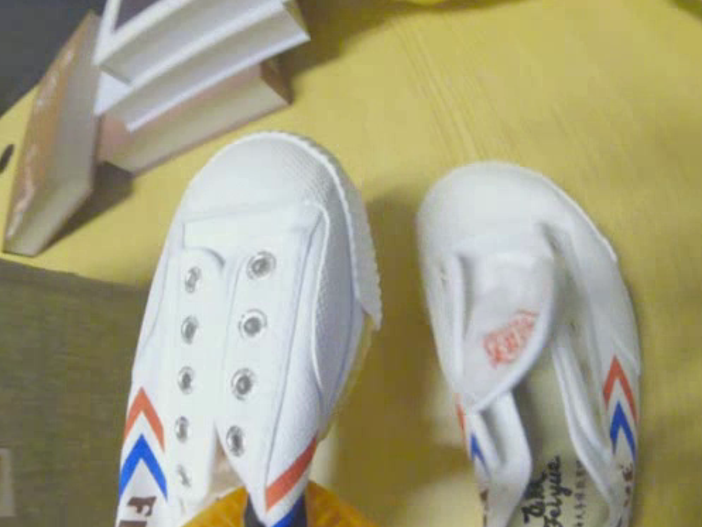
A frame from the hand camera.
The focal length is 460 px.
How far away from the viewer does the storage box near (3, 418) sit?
Approximately 16.1 centimetres

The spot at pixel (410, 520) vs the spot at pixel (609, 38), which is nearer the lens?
The spot at pixel (410, 520)

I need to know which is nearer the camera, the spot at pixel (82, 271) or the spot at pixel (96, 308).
The spot at pixel (96, 308)

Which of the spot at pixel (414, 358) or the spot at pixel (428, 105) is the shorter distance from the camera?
The spot at pixel (414, 358)

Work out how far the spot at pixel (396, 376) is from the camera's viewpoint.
Approximately 22.7 centimetres

